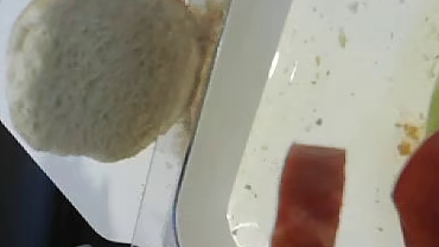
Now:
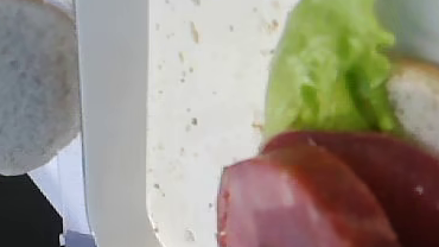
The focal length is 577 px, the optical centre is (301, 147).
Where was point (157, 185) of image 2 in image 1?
[248, 186]
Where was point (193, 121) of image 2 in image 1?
[318, 122]
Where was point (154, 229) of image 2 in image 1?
[232, 232]
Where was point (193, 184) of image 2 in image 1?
hidden
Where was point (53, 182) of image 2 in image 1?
[91, 188]
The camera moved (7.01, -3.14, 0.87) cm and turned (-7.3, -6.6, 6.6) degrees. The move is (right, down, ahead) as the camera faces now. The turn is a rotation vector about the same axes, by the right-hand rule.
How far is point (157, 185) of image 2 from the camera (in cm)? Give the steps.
In image 1: (248, 186)
Lens distortion: small
Without the rotation = (248, 186) rotated by (7.3, 6.6, -6.6) degrees = (315, 114)
Disparity in x = 315 - 157 = 158 px
Pixels from centre = 315 - 301 = 14 px
Depth = (focal length * move right - pixels from centre * move ahead) / disparity = (577 * 7.01 - 14 * 0.87) / 158 = (4044.77 - 12.18) / 158 = 4032.59 / 158 = 25.5 cm
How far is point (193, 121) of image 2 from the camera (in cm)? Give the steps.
In image 1: (318, 122)
Lens distortion: small
Without the rotation = (318, 122) rotated by (7.3, 6.6, -6.6) degrees = (378, 41)
Disparity in x = 378 - 193 = 185 px
Pixels from centre = 378 - 301 = 77 px
Depth = (focal length * move right - pixels from centre * move ahead) / disparity = (577 * 7.01 - 77 * 0.87) / 185 = (4044.77 - 66.99) / 185 = 3977.78 / 185 = 21.5 cm
